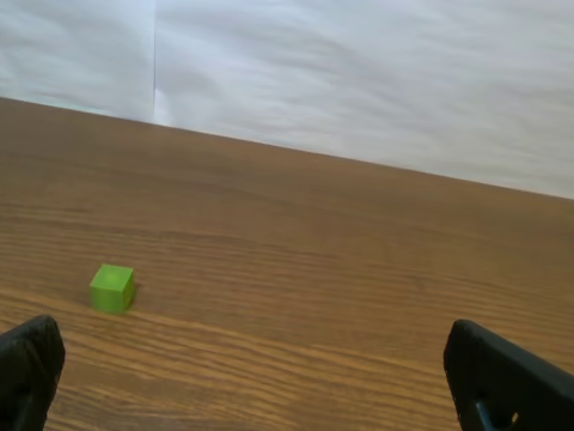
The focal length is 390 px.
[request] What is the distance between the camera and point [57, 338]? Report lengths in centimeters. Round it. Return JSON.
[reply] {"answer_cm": 9}
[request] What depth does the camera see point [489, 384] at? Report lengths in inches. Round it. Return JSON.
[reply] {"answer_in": 3}
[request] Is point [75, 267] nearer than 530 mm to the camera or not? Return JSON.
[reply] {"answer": true}
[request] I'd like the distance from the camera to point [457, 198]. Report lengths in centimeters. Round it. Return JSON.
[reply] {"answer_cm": 60}
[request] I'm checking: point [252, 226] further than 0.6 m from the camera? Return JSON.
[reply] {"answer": false}
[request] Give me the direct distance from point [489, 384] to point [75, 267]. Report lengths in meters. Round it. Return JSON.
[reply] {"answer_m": 0.34}
